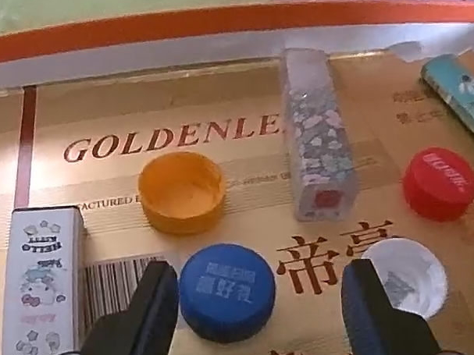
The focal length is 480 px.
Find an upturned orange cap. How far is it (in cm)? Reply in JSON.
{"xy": [181, 190], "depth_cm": 16.2}
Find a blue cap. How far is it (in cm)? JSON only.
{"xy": [227, 291], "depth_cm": 13.5}
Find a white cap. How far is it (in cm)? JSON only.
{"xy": [413, 281], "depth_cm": 14.6}
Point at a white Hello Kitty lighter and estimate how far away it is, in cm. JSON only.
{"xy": [44, 291], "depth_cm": 12.8}
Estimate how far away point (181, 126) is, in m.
0.197
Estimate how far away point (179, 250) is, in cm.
15.7
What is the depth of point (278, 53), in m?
0.229
